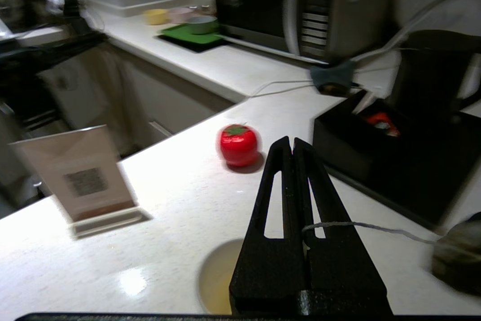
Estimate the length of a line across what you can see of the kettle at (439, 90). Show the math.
Actual size ≈ 16.3 cm
Opposite edges: (431, 125), (454, 32)
Size in pixels = √((454 - 431)² + (125 - 32)²) = 96 px
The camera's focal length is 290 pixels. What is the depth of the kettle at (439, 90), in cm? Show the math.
Distance from the camera = focal length · actual size / size in pixels = 290 · 16.3 / 96 = 49.2 cm
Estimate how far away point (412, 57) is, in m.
0.496
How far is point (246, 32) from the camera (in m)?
0.934
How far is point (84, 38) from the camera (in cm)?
118.3
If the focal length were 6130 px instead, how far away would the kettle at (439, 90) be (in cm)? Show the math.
Distance from the camera = focal length · actual size / size in pixels = 6130 · 16.3 / 96 = 1040.8 cm
